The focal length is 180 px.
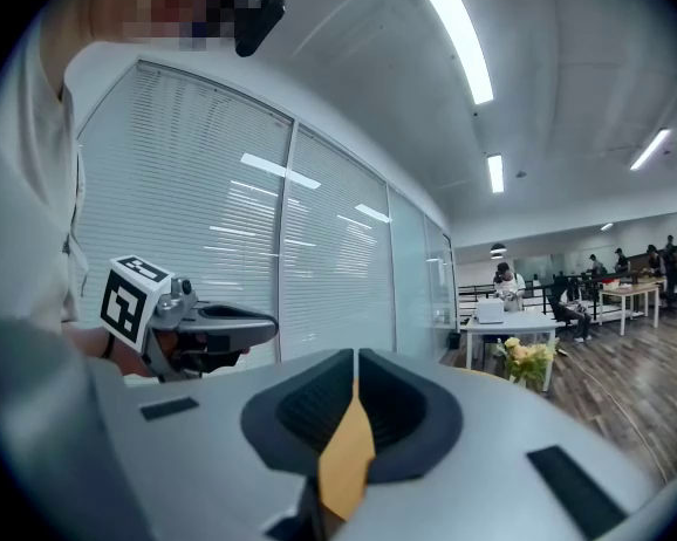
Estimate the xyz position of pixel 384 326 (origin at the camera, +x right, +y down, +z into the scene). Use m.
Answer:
(0.389, 0.480, 1.441)

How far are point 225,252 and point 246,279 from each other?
0.491 ft

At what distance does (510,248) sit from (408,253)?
17.280ft

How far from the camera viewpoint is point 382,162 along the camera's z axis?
173.5cm

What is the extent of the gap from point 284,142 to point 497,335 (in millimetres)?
3175

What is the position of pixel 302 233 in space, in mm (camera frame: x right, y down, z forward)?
(-204, -207, 978)

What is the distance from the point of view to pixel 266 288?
0.820 m

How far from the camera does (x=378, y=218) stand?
5.020 feet

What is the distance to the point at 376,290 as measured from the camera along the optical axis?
1403mm

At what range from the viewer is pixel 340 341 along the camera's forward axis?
1.092m

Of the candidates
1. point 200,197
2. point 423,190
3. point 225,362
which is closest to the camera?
point 225,362

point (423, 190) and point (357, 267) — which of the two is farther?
point (423, 190)

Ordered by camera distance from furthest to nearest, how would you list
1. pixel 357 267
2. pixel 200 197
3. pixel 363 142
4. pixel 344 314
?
pixel 363 142, pixel 357 267, pixel 344 314, pixel 200 197

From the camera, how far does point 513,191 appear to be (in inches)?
108.85

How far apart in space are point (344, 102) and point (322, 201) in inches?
53.07

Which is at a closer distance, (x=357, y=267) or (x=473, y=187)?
(x=357, y=267)

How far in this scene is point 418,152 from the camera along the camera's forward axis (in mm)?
2609

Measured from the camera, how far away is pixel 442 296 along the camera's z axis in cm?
277.2

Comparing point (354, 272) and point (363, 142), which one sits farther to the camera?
point (363, 142)

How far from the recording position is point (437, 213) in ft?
10.127

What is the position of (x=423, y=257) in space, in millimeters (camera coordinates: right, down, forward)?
(1153, -177, 2223)

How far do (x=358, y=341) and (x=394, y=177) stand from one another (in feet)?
6.024

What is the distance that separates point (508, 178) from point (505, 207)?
2.343 ft
